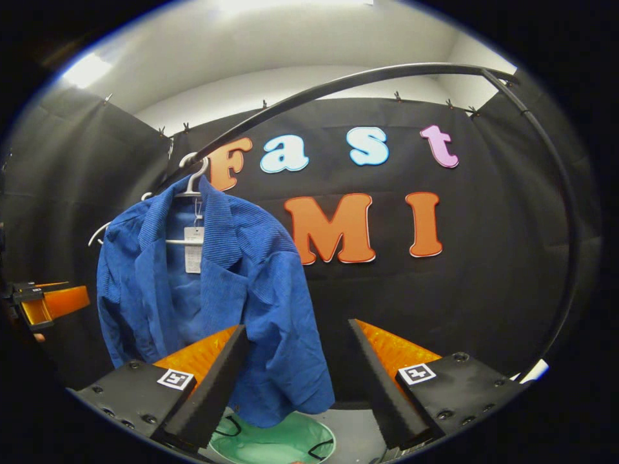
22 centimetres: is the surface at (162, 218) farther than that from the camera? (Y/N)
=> Y
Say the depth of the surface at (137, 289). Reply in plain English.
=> Close to 27 centimetres.
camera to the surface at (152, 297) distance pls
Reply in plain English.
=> Depth: 25 centimetres.
